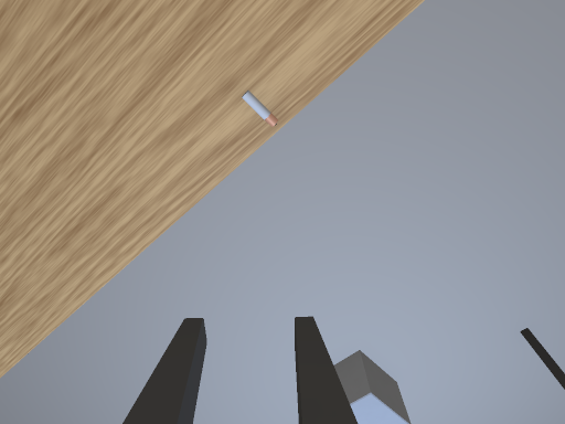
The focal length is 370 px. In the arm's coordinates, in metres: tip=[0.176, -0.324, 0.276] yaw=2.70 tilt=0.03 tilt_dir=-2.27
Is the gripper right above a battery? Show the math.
Battery: pixel (259, 108)
Spot straight below the gripper: (264, 119)
Gap right in the picture ~ -0.004 m
Gap up in the picture ~ 0.011 m
Picture right, in the arm's axes = (cos(yaw), sin(yaw)) = (cos(2.70), sin(2.70)) = (-0.904, 0.427)
Picture up, in the arm's axes = (-sin(yaw), cos(yaw)) = (-0.427, -0.904)
Move = gap right * picture right + gap up * picture up = -0.004 * (-0.904, 0.427) + 0.011 * (-0.427, -0.904) = (-0.001, -0.012) m
Target = tip + move = (0.176, -0.324) + (-0.001, -0.012) = (0.175, -0.336) m
Distance to move = sqrt((-0.001)**2 + (-0.012)**2) = 0.012 m
Lined up (within 0.02 m)? 0.012 < 0.02, so yes
